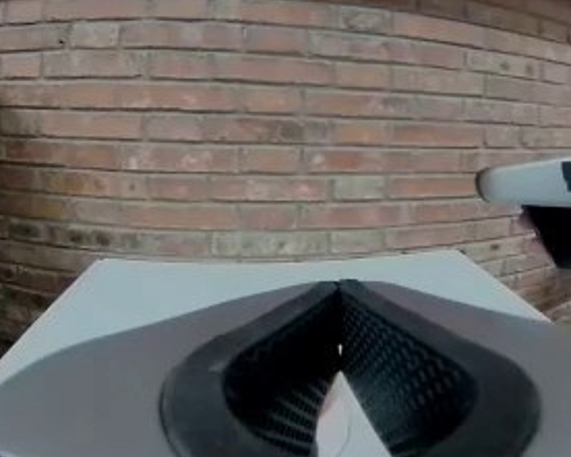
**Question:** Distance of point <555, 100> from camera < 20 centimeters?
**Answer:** Nope.

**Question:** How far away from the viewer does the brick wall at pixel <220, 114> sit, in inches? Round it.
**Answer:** 22 inches.

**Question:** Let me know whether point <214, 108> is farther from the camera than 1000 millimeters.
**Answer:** Nope.

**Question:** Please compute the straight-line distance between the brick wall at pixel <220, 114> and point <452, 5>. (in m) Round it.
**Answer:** 0.56 meters.

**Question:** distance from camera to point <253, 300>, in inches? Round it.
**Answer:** 4 inches.

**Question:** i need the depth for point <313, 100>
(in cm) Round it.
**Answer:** 57 centimeters.

